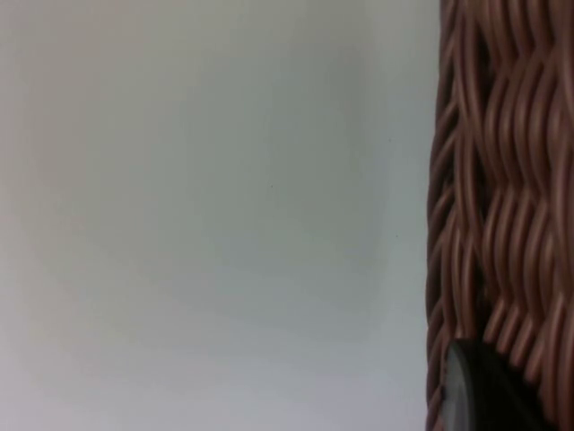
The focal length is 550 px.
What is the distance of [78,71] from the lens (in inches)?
11.93

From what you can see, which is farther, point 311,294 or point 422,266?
point 422,266

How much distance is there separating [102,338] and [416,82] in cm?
26.4

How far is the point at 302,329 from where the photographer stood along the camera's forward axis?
35.8 cm

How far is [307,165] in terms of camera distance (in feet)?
1.17

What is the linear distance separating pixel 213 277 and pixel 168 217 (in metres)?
0.04

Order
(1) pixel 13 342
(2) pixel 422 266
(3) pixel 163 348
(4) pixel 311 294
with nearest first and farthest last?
1. (1) pixel 13 342
2. (3) pixel 163 348
3. (4) pixel 311 294
4. (2) pixel 422 266

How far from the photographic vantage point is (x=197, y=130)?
0.33 meters

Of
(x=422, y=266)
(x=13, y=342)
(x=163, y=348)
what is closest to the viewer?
(x=13, y=342)

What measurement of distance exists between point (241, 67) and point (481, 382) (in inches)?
10.38

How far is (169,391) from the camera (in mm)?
327

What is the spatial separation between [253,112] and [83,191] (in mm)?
110

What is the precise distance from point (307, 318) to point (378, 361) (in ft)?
0.21

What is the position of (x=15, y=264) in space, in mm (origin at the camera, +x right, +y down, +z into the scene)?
(-146, 21, 294)

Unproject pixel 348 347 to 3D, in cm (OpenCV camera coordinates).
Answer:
(3.9, 8.2, 37.2)

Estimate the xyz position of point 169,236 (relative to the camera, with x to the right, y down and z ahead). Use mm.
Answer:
(-71, 7, 324)

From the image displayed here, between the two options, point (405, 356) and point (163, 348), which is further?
point (405, 356)

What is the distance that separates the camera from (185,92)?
1.066 feet

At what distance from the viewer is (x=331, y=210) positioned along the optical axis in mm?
363

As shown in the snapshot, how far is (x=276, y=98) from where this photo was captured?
347mm

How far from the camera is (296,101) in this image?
0.35 meters

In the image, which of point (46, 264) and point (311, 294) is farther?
point (311, 294)

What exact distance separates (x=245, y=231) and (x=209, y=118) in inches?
2.81
